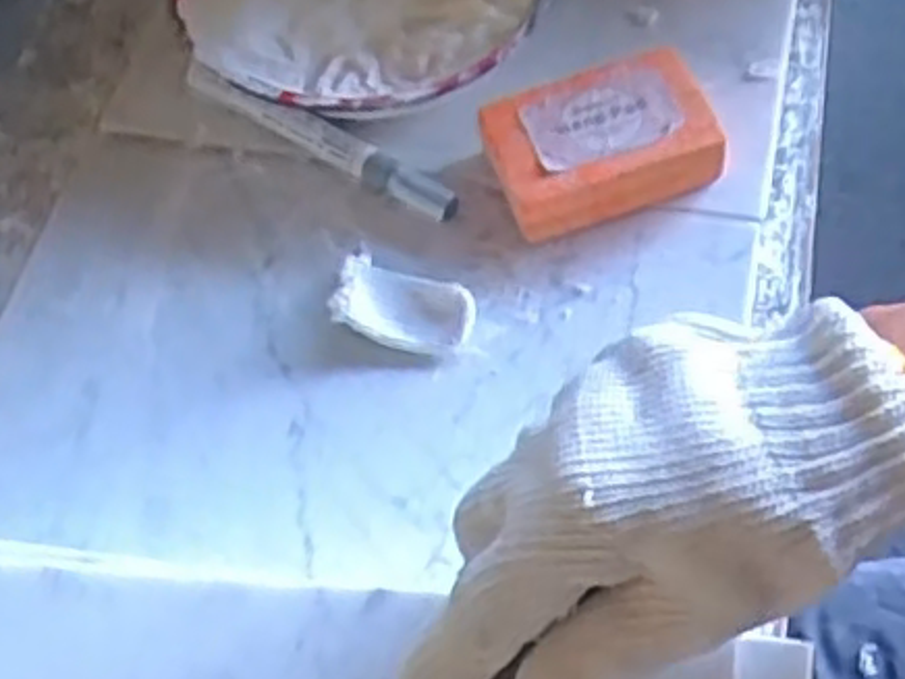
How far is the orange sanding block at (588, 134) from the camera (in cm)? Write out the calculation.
Edge pixels: (496, 182), (712, 109)
True span: about 9.8 cm
Apparent span = sqrt((712 - 496)^2 + (182 - 109)^2) = 228 px
Focal length: about 1200 px
Distance = focal length * true span / apparent span = 1200 * 9.8 / 228 = 51.6 cm
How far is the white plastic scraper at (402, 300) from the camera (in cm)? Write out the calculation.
Edge pixels: (333, 291), (471, 335)
True span: about 5.8 cm
Apparent span = sqrt((471 - 333)^2 + (335 - 291)^2) = 145 px
Distance = focal length * true span / apparent span = 1200 * 5.8 / 145 = 48.0 cm
